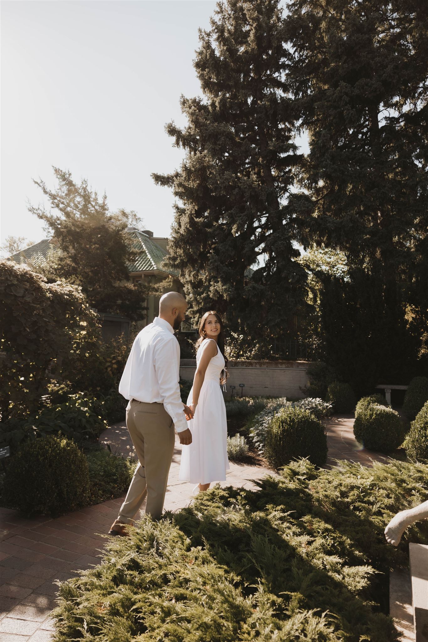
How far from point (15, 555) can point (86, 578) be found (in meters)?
1.30

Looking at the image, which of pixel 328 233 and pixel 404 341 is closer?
pixel 404 341

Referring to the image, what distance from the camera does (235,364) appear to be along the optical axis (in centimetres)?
1427

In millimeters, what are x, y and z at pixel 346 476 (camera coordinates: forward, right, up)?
(3820, 1250, -1467)

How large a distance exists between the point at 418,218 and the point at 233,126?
785 cm

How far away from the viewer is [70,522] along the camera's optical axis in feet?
12.9

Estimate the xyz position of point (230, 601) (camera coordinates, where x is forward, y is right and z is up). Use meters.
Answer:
(1.91, 0.08, -1.32)

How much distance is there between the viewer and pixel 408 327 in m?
12.0

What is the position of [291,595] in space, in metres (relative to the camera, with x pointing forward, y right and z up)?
(1.98, 0.38, -1.34)

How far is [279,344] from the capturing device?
14578mm

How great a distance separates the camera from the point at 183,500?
180 inches

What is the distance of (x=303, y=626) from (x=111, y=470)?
370 centimetres

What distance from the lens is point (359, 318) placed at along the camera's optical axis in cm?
1181

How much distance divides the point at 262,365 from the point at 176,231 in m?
6.34

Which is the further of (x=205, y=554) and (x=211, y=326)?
(x=211, y=326)

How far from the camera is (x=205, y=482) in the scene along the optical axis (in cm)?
430

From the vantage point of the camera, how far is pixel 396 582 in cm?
262

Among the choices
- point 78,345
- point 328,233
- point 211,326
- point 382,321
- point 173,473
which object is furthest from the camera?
point 328,233

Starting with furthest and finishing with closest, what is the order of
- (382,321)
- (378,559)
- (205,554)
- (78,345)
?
1. (382,321)
2. (78,345)
3. (378,559)
4. (205,554)

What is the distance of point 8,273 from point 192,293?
10450 millimetres

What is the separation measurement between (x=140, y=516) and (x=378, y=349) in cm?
924

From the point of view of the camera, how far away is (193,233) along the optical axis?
15602 millimetres

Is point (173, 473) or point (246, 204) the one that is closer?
point (173, 473)
